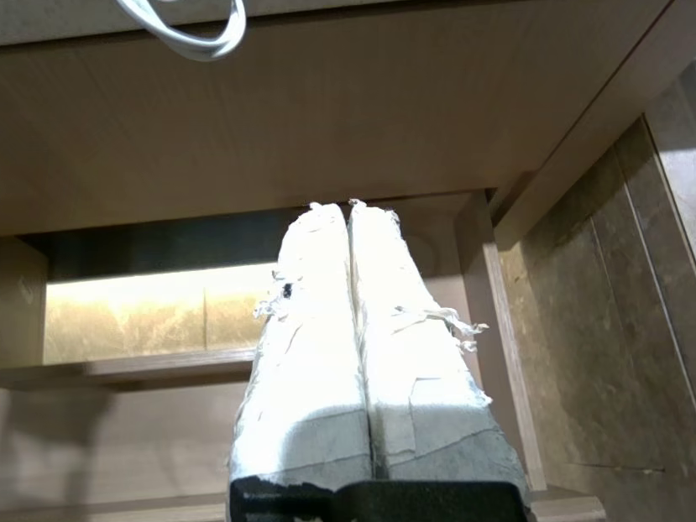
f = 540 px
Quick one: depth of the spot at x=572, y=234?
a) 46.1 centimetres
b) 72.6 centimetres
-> b) 72.6 centimetres
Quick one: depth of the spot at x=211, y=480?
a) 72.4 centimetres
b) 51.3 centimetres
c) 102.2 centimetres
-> a) 72.4 centimetres
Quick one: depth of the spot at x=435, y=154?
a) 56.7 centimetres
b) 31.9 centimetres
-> a) 56.7 centimetres
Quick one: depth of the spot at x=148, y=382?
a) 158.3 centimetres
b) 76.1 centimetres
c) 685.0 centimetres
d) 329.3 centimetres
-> b) 76.1 centimetres
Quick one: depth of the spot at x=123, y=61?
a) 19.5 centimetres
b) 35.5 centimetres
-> b) 35.5 centimetres
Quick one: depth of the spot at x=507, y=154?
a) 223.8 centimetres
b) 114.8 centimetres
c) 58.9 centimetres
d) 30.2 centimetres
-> c) 58.9 centimetres
